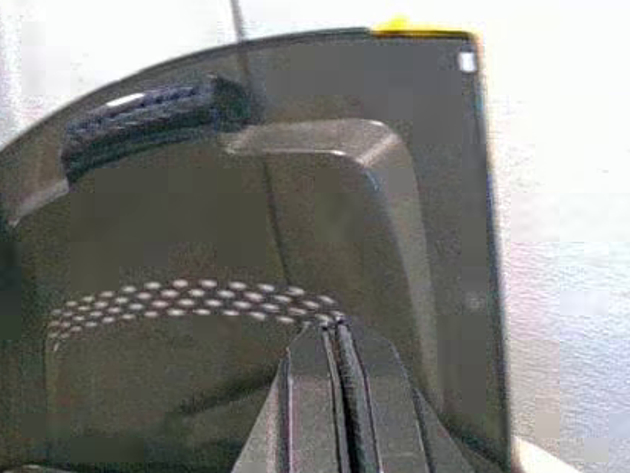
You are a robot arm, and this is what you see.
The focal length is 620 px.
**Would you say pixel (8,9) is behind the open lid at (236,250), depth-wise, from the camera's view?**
yes

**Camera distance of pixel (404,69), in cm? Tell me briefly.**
Pixel (404,69) appears at a camera distance of 32.8 centimeters.

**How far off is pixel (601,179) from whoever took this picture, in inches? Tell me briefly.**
Relative to the camera, pixel (601,179) sits at a depth of 18.1 inches.

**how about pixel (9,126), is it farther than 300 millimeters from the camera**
yes

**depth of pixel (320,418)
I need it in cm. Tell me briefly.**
The camera sees pixel (320,418) at a depth of 7.9 centimeters.

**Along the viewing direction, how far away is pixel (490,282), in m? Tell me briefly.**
The camera sees pixel (490,282) at a depth of 0.313 meters.

